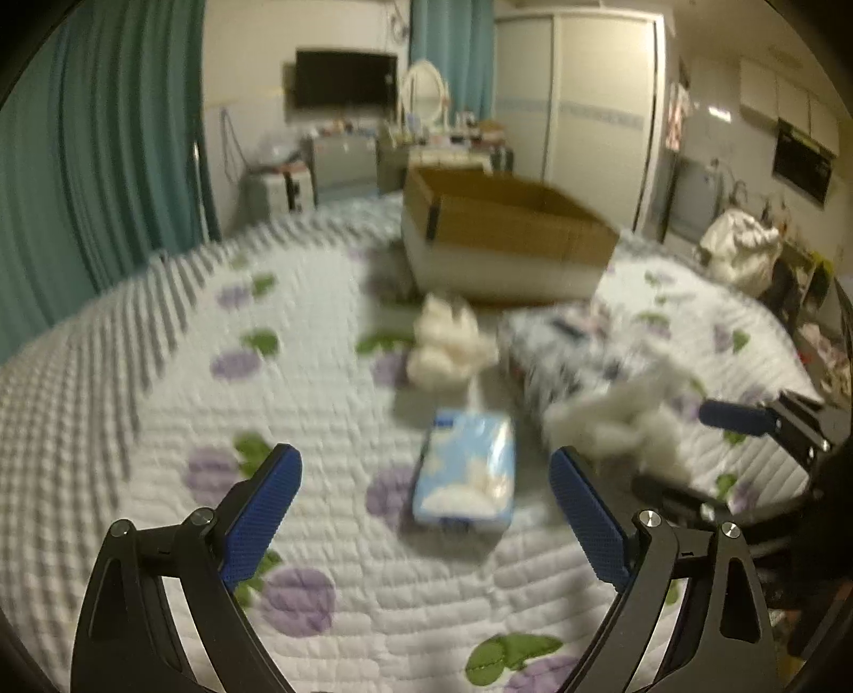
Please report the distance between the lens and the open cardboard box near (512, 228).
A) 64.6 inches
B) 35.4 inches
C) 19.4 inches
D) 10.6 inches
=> D
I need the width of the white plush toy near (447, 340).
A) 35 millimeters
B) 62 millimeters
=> B
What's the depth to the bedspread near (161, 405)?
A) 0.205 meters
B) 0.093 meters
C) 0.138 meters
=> A
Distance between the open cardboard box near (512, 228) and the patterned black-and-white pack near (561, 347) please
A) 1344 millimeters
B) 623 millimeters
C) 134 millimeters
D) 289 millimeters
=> C
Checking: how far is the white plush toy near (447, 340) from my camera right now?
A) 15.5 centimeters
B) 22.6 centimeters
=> B
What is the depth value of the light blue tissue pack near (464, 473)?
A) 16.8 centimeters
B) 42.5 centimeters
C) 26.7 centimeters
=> A
